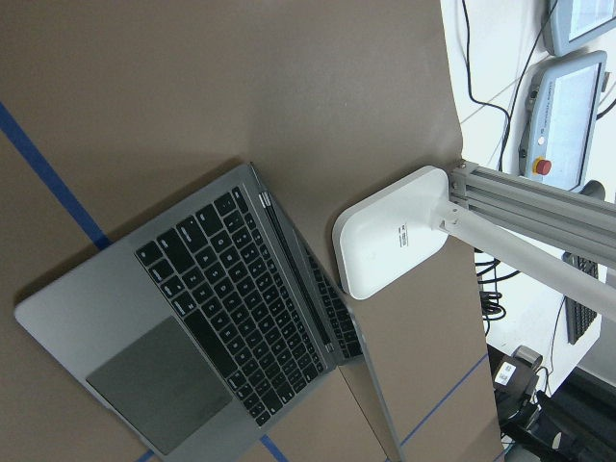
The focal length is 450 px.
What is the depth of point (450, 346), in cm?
73.9
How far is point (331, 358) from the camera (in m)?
0.553
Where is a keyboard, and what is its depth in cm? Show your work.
Pixel: (215, 269)
Opposite edges: (195, 340), (284, 281)
Size in the image = sqrt((284 - 195)**2 + (340 - 281)**2) = 107 px
Physical size ~ 10.4 cm
Distance from the camera = focal length * physical size / size in the image = 450 * 10.4 / 107 = 43.7 cm
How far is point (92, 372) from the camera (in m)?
0.371
